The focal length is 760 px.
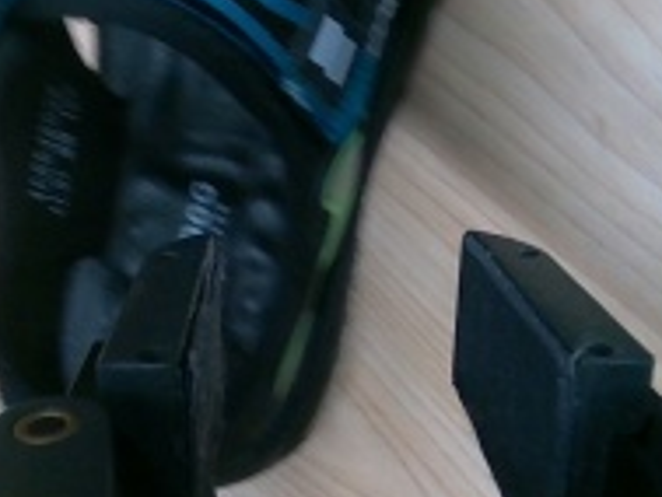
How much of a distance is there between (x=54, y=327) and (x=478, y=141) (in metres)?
0.111

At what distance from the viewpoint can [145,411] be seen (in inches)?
2.82

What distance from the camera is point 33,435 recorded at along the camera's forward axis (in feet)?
0.222

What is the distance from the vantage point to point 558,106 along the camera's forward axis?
0.193 metres

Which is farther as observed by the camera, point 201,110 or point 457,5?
point 457,5

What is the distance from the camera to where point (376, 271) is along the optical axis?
19.5cm

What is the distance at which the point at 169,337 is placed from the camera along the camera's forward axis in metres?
0.076

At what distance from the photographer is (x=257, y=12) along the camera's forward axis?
11.1 cm

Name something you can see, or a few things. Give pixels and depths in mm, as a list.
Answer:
- table (558,75): 192 mm

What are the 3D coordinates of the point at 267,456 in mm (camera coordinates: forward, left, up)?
(173, 15, -47)

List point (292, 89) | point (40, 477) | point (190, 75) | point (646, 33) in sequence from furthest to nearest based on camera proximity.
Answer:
point (646, 33), point (190, 75), point (292, 89), point (40, 477)

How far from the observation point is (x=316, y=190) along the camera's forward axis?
0.421 ft

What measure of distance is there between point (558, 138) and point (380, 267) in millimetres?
55

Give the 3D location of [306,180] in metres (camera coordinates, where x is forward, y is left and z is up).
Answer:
(0.126, 0.004, 0.011)

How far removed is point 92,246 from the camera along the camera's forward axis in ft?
0.533

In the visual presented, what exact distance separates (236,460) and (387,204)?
7.3 centimetres

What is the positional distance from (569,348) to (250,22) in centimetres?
6.6

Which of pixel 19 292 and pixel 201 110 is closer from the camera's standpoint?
pixel 19 292
